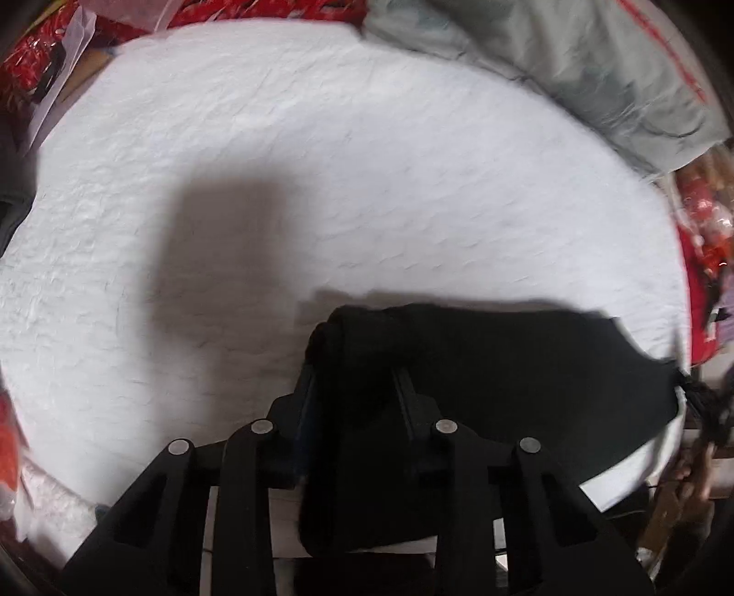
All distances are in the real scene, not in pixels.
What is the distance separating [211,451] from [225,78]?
282 millimetres

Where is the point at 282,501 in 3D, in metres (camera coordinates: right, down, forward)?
(-0.041, 0.113, 0.125)

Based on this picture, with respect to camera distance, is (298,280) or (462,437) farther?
(298,280)

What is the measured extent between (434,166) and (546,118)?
0.747ft

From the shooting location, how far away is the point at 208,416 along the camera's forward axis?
4.96 inches

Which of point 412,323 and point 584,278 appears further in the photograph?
point 584,278

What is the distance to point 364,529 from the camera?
9.4 cm

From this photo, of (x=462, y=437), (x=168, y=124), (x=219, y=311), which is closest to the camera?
(x=462, y=437)

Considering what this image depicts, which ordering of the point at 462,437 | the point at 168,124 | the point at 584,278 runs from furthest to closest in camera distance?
the point at 584,278
the point at 168,124
the point at 462,437

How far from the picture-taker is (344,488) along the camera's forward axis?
101 mm

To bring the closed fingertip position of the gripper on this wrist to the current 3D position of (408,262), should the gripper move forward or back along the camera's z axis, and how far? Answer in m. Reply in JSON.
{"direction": "forward", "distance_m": 0.029}

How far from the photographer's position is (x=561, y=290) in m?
0.174

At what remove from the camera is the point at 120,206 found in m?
0.141

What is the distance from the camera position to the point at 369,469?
0.349 feet

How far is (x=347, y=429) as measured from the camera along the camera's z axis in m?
0.111

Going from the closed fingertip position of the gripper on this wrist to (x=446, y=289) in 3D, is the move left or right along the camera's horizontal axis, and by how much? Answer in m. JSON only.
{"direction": "right", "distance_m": 0.054}

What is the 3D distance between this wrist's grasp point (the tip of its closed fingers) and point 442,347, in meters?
0.048

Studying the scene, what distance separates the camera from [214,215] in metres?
0.148

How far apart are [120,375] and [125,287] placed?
5.4 centimetres

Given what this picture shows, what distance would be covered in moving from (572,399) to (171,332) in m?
0.259

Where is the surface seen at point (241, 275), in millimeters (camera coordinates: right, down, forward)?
(-61, -14, 144)

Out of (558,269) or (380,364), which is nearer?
(380,364)

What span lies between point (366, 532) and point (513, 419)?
0.103 m

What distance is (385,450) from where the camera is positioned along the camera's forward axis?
110 mm

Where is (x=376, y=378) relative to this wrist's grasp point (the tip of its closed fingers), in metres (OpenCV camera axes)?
(0.010, -0.001, -0.012)

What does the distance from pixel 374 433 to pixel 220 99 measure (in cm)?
26.1

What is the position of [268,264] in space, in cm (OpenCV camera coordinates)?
(-4.7, -1.9, 14.7)
